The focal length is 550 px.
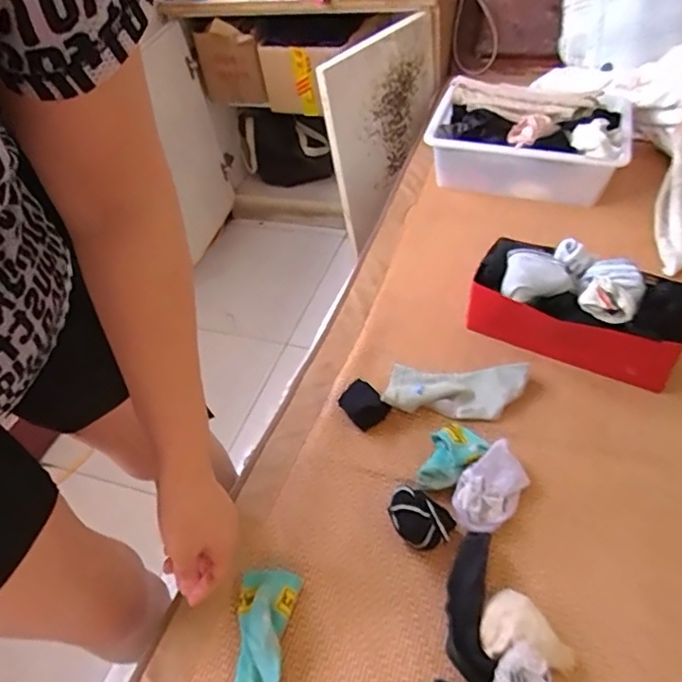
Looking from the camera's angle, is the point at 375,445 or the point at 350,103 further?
the point at 350,103

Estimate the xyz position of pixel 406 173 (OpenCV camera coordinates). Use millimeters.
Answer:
(136, -348, 1147)

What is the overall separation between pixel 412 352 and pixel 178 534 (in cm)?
47.5

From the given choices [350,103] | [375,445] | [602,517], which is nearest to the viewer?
[602,517]

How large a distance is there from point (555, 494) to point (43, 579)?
22.33 inches

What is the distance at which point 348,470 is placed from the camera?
0.703 meters

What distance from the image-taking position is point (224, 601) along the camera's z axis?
0.595 metres

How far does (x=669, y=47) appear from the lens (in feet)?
3.397

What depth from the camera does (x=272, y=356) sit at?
154.6cm

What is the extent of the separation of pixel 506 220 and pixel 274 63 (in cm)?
81.3

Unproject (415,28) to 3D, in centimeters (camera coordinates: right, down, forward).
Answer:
(16.8, -70.7, 125.1)

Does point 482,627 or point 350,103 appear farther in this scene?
point 350,103

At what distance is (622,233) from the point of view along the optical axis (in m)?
0.955

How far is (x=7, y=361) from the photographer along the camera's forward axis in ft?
1.321

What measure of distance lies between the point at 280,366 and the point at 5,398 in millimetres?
1111

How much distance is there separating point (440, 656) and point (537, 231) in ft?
2.422

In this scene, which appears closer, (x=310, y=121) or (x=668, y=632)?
(x=668, y=632)

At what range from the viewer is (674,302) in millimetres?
721

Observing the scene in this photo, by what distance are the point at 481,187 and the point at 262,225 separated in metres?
0.948

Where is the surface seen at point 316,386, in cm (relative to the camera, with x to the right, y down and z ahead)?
(-3.5, 6.7, 80.5)

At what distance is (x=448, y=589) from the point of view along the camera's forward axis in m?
0.582

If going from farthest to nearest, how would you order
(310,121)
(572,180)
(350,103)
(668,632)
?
(310,121) → (350,103) → (572,180) → (668,632)

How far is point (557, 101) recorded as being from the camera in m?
1.044
